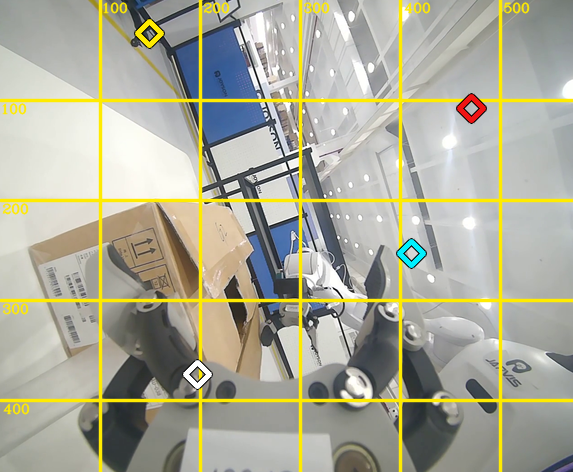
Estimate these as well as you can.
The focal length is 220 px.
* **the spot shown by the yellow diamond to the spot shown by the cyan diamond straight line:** 6.1 m
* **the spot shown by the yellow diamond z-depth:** 2.4 m
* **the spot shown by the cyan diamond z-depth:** 5.2 m
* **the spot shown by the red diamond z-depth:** 3.6 m
